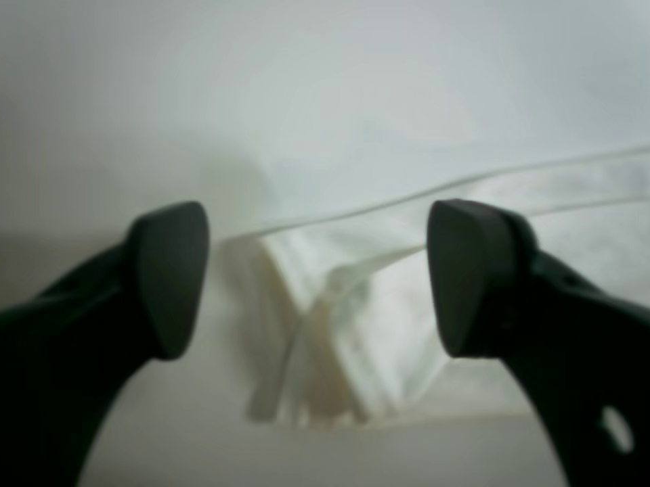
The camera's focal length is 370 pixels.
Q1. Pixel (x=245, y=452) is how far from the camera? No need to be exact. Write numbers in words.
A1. Twenty-two centimetres.

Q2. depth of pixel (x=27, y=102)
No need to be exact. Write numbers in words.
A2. Twenty-three centimetres.

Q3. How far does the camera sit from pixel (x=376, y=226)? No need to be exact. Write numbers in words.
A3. Twenty-two centimetres.

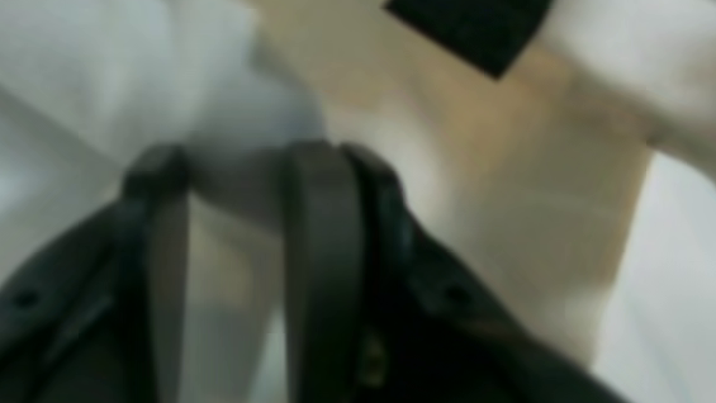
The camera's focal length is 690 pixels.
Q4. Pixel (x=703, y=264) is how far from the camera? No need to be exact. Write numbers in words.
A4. Sixteen centimetres.

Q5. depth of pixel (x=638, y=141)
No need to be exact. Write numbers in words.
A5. Fourteen centimetres.

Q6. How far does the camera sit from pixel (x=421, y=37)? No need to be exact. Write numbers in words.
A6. Thirteen centimetres.

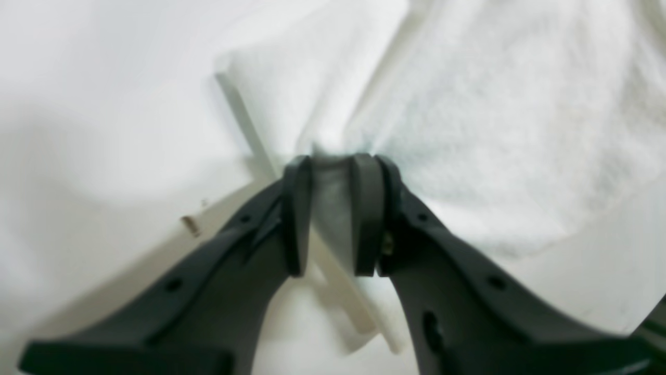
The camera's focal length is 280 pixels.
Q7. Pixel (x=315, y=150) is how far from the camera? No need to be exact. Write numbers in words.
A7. Twelve centimetres.

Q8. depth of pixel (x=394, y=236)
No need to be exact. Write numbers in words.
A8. Nine centimetres.

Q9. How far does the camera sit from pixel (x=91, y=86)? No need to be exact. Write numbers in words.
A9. Thirteen centimetres.

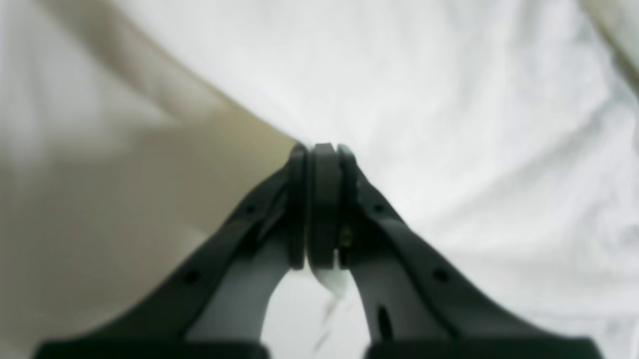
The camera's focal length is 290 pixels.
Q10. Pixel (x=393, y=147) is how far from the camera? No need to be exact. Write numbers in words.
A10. Sixteen centimetres.

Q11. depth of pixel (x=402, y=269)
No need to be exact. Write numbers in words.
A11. Seven centimetres.

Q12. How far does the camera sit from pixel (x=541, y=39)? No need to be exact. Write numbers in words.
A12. Eighteen centimetres.

